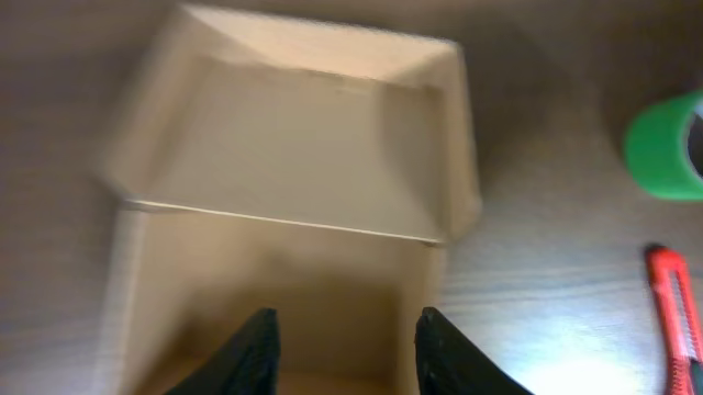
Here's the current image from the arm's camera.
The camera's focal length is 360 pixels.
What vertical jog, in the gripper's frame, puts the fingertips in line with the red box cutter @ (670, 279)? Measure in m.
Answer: 0.126 m down
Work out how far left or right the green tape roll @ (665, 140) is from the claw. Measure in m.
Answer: 0.242 m right
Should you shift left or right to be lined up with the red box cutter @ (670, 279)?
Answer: Right
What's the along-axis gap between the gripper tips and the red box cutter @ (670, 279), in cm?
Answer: 17.4 cm
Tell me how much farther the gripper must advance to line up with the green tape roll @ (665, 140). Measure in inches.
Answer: 7.7 in
